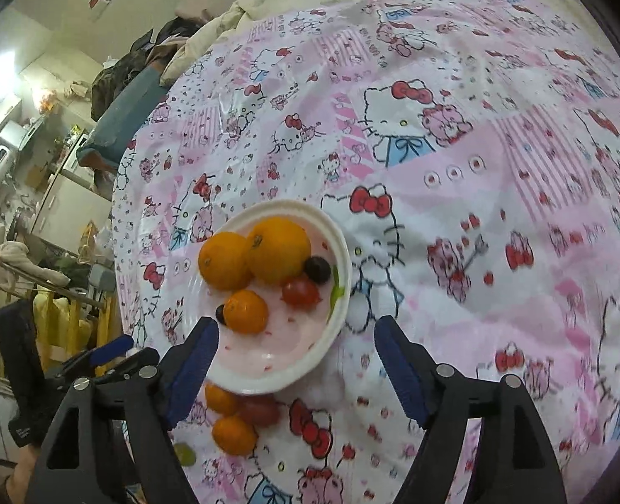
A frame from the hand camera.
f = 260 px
Between the spot at (259,354) and the spot at (504,282), the one more in the foreground is the spot at (504,282).
The spot at (346,234) sits 0.225 m from the camera.
Depth comparison of the spot at (295,412) and the spot at (179,89): the farther is the spot at (179,89).
